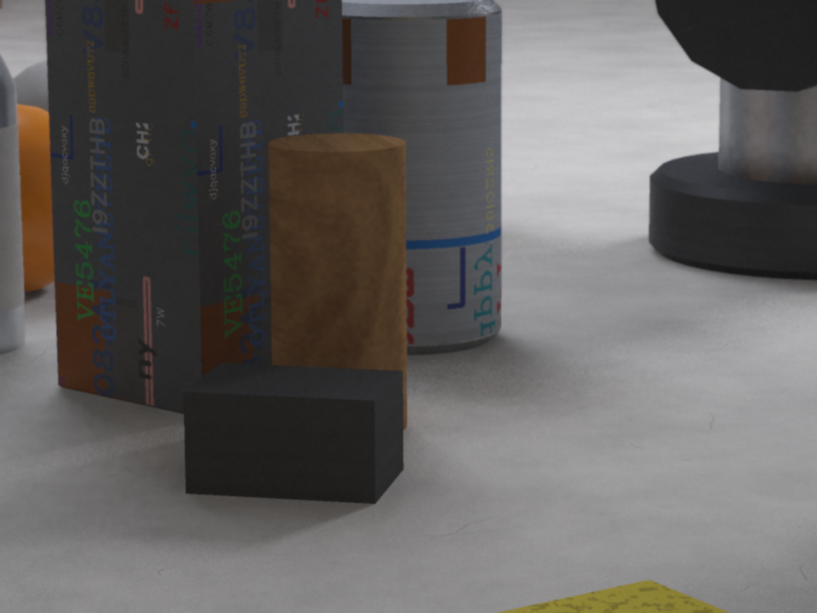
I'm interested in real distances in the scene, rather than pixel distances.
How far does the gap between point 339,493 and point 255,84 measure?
0.156 meters

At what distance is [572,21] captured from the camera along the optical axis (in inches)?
84.80

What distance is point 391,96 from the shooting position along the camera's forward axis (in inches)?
33.52

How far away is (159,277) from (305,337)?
0.205ft

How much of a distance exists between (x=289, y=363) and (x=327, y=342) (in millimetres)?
15

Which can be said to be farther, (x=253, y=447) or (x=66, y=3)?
(x=66, y=3)

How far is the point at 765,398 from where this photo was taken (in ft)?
2.653

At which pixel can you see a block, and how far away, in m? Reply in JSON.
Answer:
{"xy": [294, 432], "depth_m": 0.691}

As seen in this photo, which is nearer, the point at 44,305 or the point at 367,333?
the point at 367,333

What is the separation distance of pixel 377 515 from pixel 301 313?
0.093 m

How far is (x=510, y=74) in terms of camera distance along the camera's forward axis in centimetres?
175.0

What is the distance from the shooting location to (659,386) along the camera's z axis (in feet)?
2.709

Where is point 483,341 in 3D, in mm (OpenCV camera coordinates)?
(27, 13, 885)

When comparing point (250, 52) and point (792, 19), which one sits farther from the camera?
point (792, 19)

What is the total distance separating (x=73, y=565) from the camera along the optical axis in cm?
63.6

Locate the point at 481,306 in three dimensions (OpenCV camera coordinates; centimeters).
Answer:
(2.6, 0.0, 87.7)

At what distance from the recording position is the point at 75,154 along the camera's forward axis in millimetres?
805

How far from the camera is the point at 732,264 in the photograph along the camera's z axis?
39.84 inches
